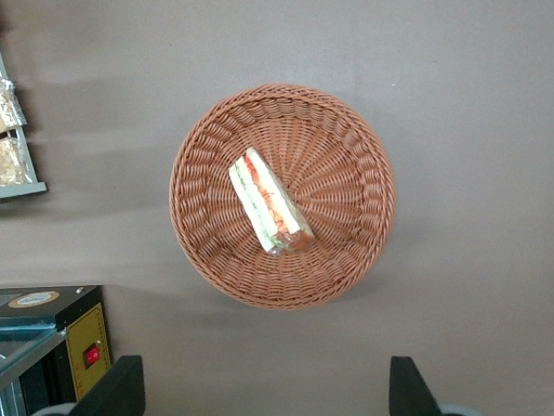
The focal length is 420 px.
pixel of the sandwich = (268, 204)
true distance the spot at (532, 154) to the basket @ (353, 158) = 248mm.
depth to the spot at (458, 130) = 563mm.
